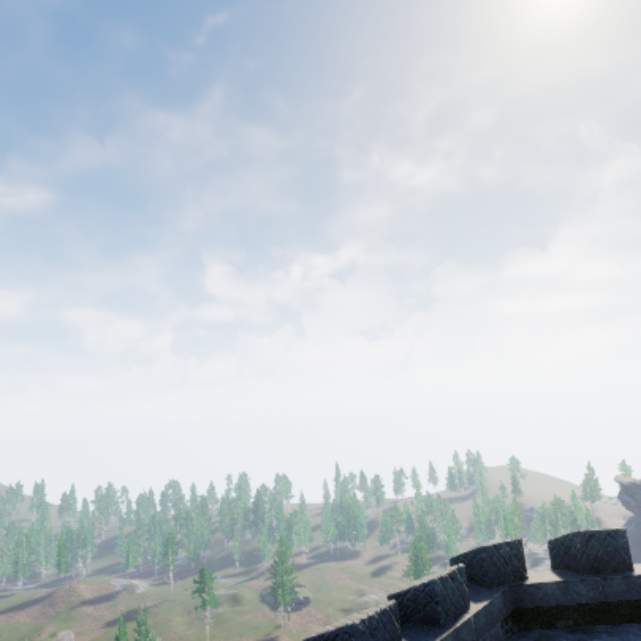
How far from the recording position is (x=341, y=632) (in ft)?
27.1

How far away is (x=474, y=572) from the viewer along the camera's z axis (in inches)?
508

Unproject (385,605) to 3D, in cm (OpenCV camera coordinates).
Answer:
(105, 505, 893)

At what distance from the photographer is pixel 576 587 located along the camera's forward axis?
42.4 ft

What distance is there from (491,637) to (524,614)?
173cm

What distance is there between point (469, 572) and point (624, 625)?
361cm

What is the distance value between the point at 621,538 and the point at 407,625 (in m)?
6.71

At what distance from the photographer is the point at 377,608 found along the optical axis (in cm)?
879

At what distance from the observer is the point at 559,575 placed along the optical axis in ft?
43.9

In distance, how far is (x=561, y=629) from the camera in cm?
1266

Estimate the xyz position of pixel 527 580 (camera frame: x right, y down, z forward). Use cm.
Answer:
(501, 654, 1310)

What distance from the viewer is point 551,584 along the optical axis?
12883 millimetres

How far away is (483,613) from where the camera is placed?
1127 centimetres

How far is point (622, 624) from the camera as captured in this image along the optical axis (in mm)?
12875

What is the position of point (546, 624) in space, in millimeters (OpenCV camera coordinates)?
(5300, 7382, 12669)

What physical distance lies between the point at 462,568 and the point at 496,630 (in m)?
1.76
